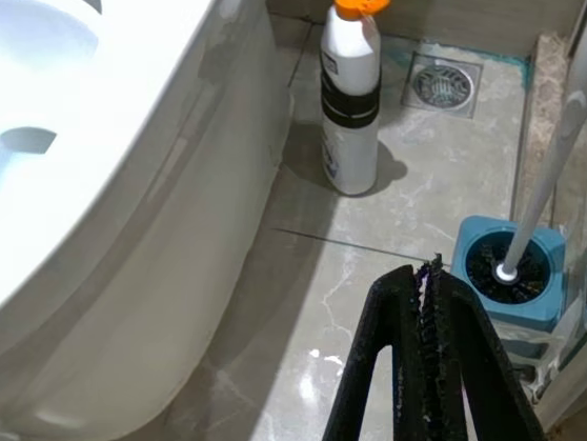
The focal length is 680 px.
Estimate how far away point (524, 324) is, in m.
0.57
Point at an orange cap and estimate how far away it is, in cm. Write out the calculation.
Location: (356, 7)
Edges: (335, 2), (389, 2)
Apparent size = 389 - 335 = 54 px
True size ≈ 5.0 cm
Depth = focal length × true size / apparent size = 680 × 5.0 / 54 = 63.0 cm
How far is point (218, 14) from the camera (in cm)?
41.3
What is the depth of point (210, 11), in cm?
40.2
